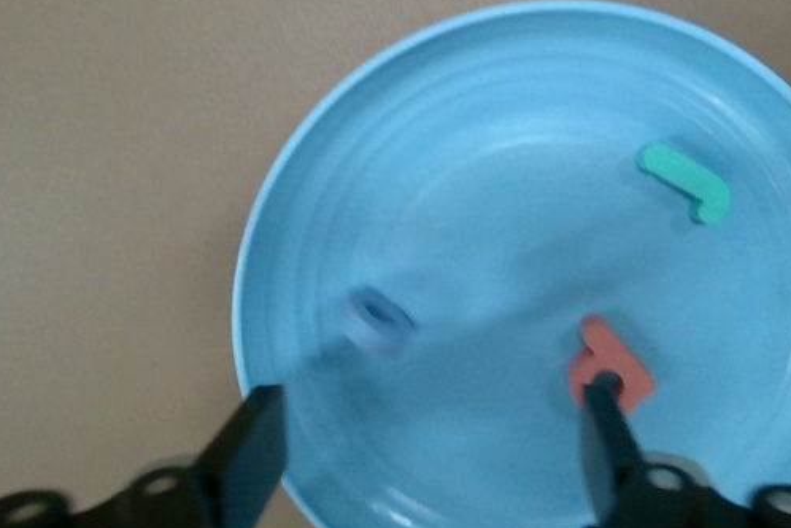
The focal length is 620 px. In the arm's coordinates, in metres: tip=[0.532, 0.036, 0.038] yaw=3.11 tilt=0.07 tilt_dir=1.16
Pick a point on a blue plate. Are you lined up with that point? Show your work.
Blue plate: pixel (461, 183)
Going straight down, the gripper lands at: (444, 341)
Gap right in the picture ≈ 0.006 m
Gap up in the picture ≈ 0.052 m
Picture right, in the arm's axes = (cos(yaw), sin(yaw)) = (cos(3.11), sin(3.11)) = (-1.000, 0.032)
Picture up, in the arm's axes = (-sin(yaw), cos(yaw)) = (-0.032, -1.000)
Move = gap right × picture right + gap up × picture up = 0.006 × (-1.000, 0.032) + 0.052 × (-0.032, -1.000) = (-0.008, -0.052) m
Goal = tip + move = (0.532, 0.036) + (-0.008, -0.052) = (0.524, -0.016) m
Distance to move = √((-0.008)² + (-0.052)²) = 0.053 m
Lined up (within 0.02 m)? 0.053 ≥ 0.02, so no
